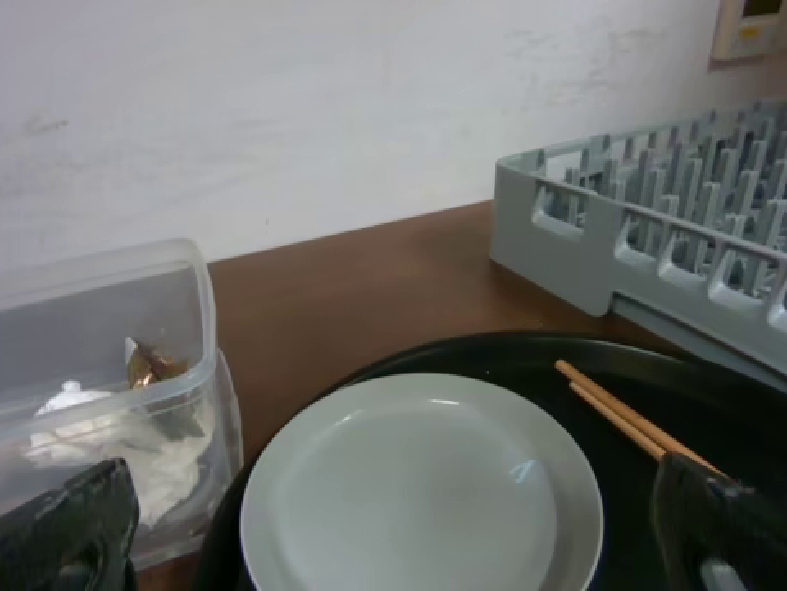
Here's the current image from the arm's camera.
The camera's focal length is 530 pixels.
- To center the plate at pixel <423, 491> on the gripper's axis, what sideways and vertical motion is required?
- right: 1.5 cm; down: 16.1 cm
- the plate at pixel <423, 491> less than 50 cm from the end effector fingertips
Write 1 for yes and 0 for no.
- 1
